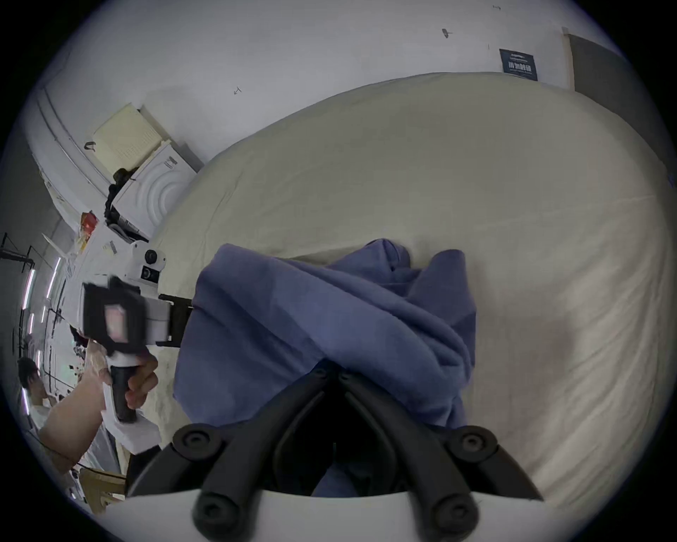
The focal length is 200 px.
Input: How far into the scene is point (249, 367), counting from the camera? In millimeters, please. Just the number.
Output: 115
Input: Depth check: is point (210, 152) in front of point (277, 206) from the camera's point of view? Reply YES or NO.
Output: NO
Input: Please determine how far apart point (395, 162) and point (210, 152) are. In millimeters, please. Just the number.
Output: 1423
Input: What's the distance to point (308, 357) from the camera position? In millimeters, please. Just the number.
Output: 110
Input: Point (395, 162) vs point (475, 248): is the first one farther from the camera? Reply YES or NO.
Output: YES
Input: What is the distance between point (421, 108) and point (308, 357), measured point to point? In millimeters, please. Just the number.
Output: 408
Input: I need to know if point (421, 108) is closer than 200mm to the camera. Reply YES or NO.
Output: NO
